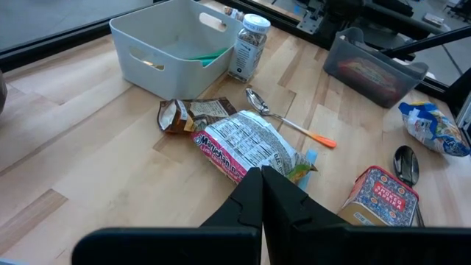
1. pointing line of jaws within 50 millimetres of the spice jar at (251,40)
no
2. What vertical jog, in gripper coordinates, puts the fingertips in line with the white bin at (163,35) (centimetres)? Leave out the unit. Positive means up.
7.8
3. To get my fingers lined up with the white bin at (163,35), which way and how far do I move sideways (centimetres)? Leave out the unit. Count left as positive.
14.9
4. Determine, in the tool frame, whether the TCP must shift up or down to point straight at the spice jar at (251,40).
up
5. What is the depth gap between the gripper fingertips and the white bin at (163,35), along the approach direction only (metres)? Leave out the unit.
0.374
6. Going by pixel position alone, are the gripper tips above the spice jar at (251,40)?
no
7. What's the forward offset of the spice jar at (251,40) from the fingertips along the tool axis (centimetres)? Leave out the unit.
32.1
